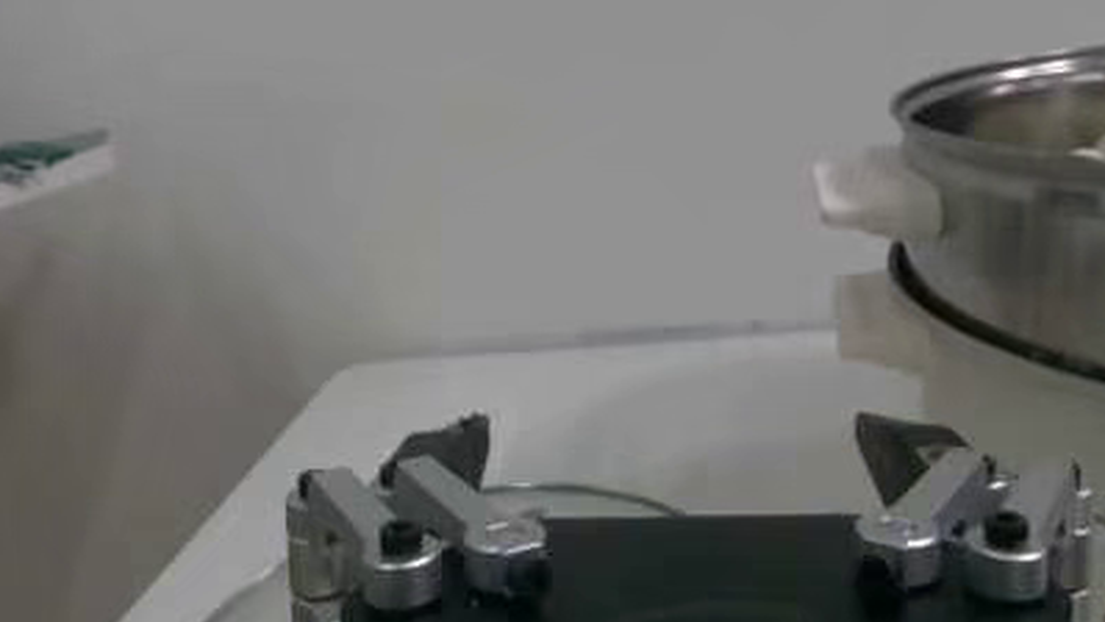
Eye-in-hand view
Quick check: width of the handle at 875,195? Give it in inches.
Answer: about 1.8 inches
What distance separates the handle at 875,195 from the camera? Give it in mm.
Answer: about 350 millimeters
